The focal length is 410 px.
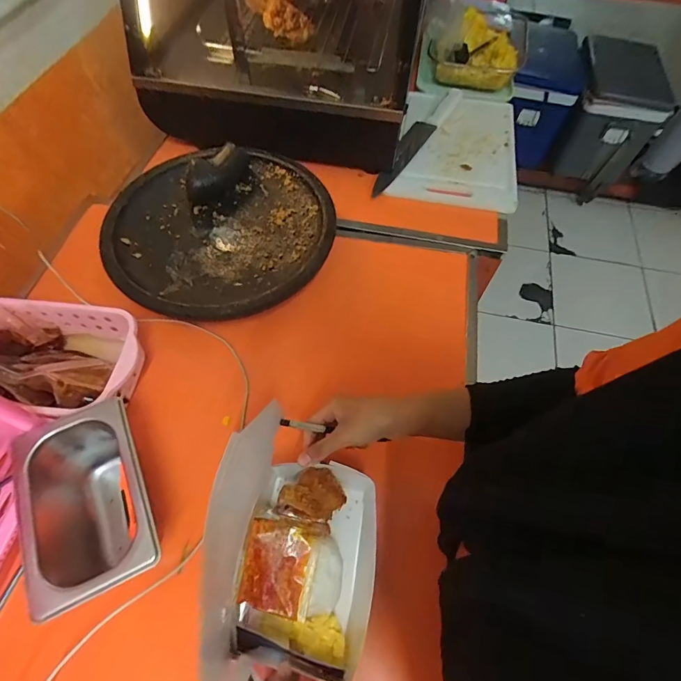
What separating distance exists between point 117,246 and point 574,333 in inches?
62.92

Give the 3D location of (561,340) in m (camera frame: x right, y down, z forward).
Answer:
(0.870, 0.001, 1.597)

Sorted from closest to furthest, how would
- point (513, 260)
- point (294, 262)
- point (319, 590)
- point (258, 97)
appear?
point (319, 590)
point (294, 262)
point (258, 97)
point (513, 260)

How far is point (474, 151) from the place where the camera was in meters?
0.788

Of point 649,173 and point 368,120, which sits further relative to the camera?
point 649,173

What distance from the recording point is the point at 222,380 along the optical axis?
0.663 m

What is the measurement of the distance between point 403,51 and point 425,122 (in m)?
0.193

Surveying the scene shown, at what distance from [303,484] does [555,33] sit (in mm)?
2003

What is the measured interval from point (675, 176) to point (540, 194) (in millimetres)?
514

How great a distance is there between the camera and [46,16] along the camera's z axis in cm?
66.4

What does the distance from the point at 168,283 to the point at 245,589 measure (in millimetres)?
400

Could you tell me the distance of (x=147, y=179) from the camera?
2.139 feet

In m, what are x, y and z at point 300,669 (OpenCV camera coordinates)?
(-0.035, 0.287, 0.354)

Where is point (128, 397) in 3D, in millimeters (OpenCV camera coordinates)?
(-275, 74, 526)

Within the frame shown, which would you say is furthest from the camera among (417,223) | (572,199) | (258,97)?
(572,199)

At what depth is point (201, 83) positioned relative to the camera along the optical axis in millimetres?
701

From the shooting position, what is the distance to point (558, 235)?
70.49 inches

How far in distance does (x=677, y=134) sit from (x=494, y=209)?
4.981 ft

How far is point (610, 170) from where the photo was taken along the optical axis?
1.755 m

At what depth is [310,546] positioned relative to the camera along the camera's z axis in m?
0.411

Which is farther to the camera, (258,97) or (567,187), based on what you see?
(567,187)

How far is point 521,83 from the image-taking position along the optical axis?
59.63 inches

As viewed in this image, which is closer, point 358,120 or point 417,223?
point 358,120
